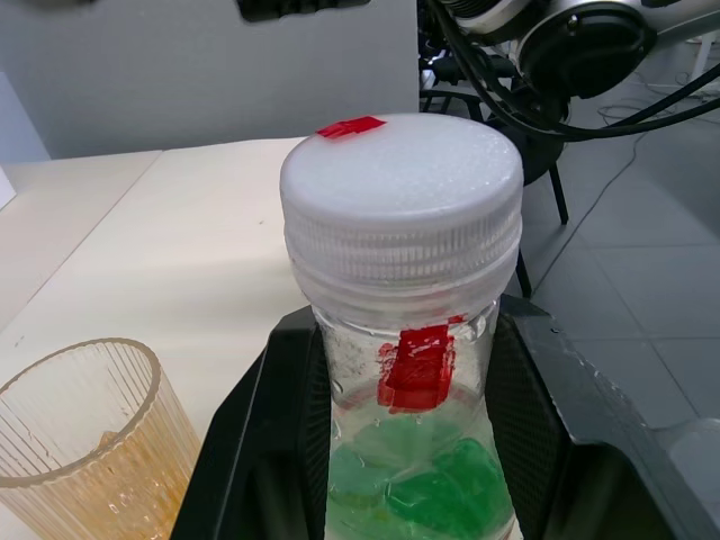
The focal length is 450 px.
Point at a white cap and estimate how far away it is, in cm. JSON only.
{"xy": [403, 224], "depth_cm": 5.5}
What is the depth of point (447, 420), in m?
0.081
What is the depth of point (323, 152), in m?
0.070
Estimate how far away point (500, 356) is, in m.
0.078
